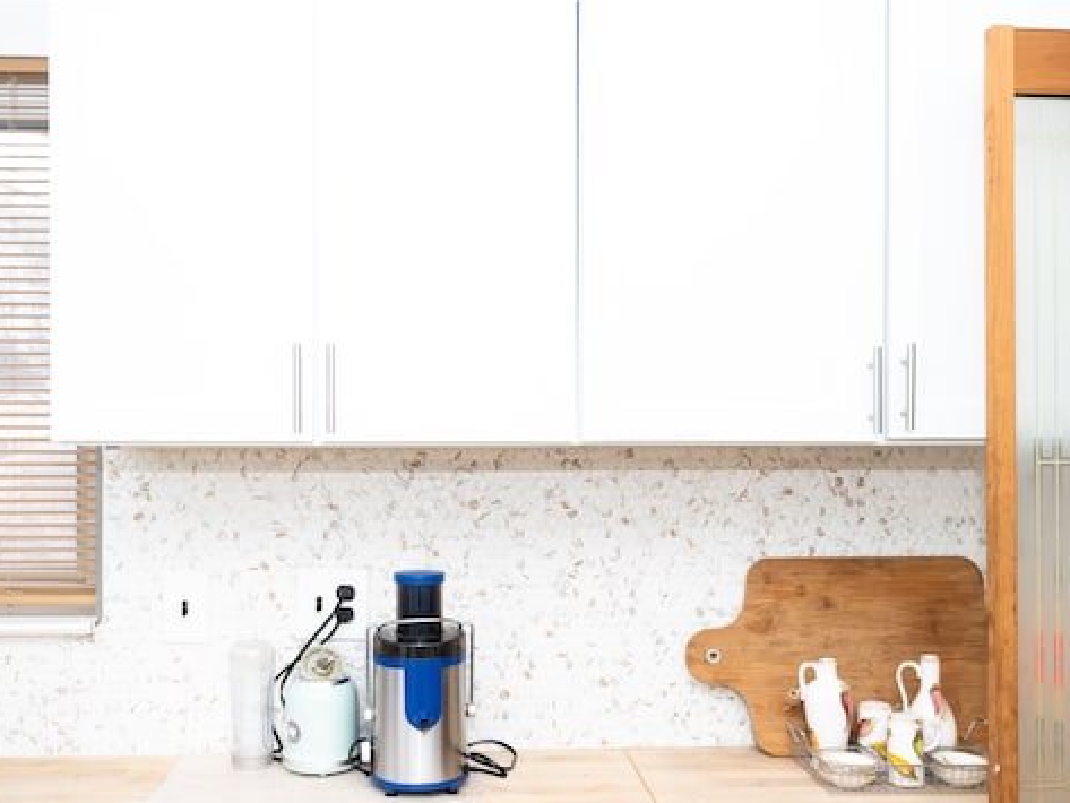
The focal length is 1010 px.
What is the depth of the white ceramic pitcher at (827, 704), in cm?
188.2
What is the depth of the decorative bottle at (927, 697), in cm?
187.0
